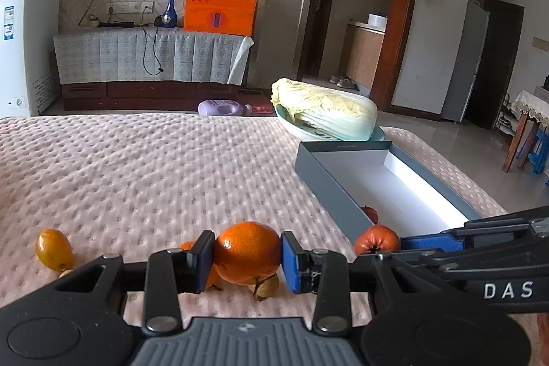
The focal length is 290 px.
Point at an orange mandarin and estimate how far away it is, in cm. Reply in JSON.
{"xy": [248, 252], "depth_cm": 13.9}
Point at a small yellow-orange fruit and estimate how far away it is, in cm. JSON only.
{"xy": [53, 250], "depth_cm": 18.4}
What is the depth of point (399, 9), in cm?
206.8
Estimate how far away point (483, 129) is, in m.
3.044
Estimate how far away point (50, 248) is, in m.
0.184
